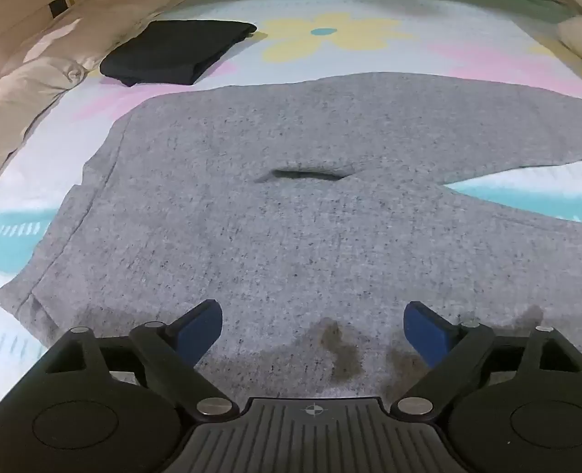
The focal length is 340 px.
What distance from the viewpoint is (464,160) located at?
31.4cm

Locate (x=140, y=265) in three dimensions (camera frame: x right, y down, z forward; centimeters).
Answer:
(-12.5, 2.4, 26.7)

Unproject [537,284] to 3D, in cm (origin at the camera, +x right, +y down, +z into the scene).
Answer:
(18.8, 3.8, 21.4)

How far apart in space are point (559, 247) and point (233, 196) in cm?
29.1

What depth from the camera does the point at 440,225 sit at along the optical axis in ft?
0.835

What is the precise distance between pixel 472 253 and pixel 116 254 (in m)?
0.294

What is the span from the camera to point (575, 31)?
0.485m

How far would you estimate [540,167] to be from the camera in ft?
0.996

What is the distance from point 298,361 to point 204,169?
204 millimetres

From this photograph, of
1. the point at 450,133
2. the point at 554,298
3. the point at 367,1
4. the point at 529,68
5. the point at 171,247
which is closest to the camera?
the point at 554,298

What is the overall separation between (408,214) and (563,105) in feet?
1.232

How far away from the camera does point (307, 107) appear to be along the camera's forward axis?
0.371 metres

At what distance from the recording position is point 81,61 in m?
0.577

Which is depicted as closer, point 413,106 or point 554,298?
point 554,298

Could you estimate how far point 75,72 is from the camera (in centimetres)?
56.8

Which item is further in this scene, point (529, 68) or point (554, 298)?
point (529, 68)

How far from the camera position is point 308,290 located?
238mm

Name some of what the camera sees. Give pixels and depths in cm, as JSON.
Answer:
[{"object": "folded black garment", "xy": [176, 53], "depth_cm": 56.5}, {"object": "flowered sheet", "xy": [341, 32], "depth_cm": 62.2}]
